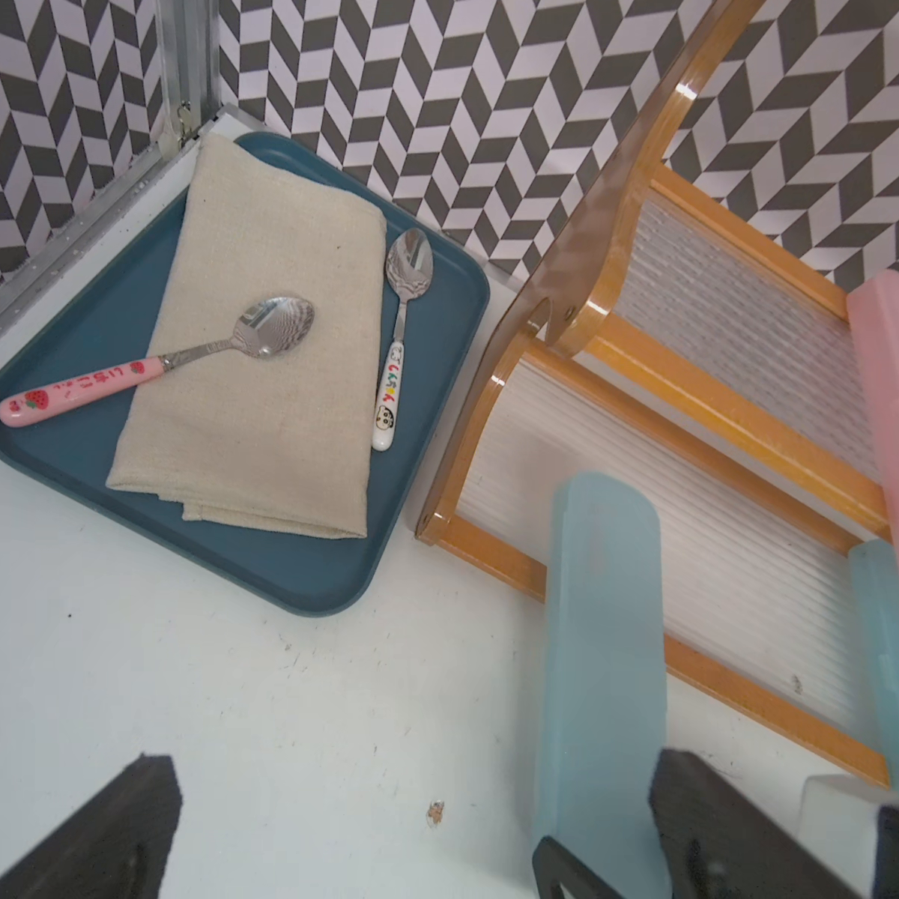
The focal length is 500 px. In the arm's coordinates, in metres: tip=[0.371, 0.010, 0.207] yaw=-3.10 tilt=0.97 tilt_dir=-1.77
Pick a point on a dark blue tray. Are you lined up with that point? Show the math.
Dark blue tray: at (304, 572)
Where the gripper would land if lowered straight down: (267, 756)
Gap right in the picture: about 0.013 m
Gap up in the picture: about 0.093 m
Picture right, in the arm's axes = (cos(yaw), sin(yaw)) = (cos(-3.10), sin(-3.10)) = (-0.999, -0.042)
Picture up, in the arm's axes = (-sin(yaw), cos(yaw)) = (0.042, -0.999)
Move = gap right * picture right + gap up * picture up = 0.013 * (-0.999, -0.042) + 0.093 * (0.042, -0.999) = (-0.009, -0.093) m
New position = tip + move = (0.371, 0.010) + (-0.009, -0.093) = (0.362, -0.083) m
Length of the move = sqrt((-0.009)^2 + (-0.093)^2) = 0.093 m
Lined up (within 0.02 m)? 0.093 >= 0.02, so no
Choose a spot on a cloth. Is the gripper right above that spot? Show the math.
Cloth: at (244, 441)
Where the gripper would land if lowered straight down: (267, 756)
Gap right in the picture: about -0.032 m
Gap up in the picture: about 0.163 m
Picture right, in the arm's axes = (cos(yaw), sin(yaw)) = (cos(-3.10), sin(-3.10)) = (-0.999, -0.042)
Picture up, in the arm's axes = (-sin(yaw), cos(yaw)) = (0.042, -0.999)
Move = gap right * picture right + gap up * picture up = -0.032 * (-0.999, -0.042) + 0.163 * (0.042, -0.999) = (0.039, -0.161) m
New position = tip + move = (0.371, 0.010) + (0.039, -0.161) = (0.410, -0.151) m
Length of the move = sqrt(0.039^2 + (-0.161)^2) = 0.166 m
Lined up (within 0.02 m)? 0.166 >= 0.02, so no
